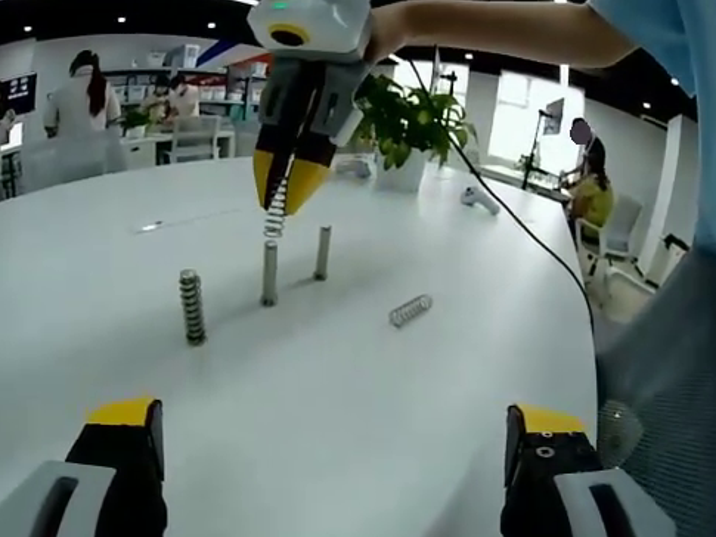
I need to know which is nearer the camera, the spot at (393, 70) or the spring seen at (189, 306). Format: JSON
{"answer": "spring seen at (189, 306)"}
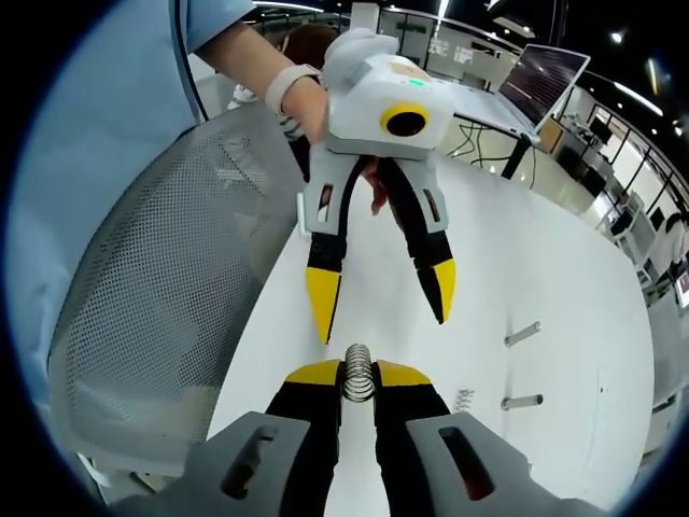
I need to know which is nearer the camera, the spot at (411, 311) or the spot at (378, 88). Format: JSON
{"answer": "spot at (378, 88)"}
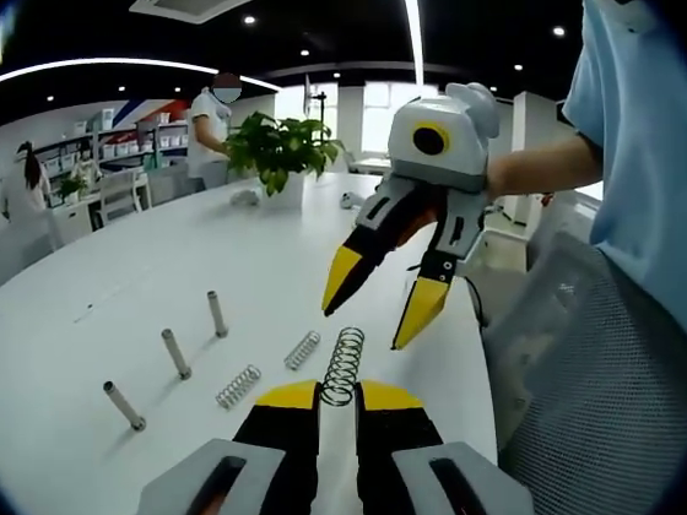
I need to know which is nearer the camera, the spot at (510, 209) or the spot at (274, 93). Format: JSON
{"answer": "spot at (510, 209)"}
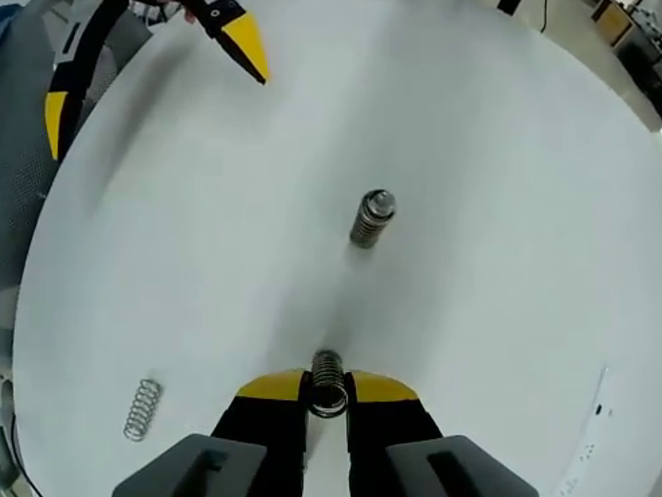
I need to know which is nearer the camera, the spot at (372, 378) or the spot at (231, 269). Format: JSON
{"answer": "spot at (372, 378)"}
